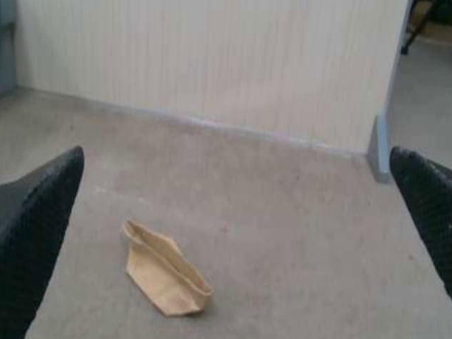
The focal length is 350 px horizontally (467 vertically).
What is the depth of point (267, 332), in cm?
55.8
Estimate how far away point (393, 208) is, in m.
0.883
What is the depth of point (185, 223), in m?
0.745
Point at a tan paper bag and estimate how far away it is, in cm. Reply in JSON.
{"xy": [165, 268], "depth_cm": 60.8}
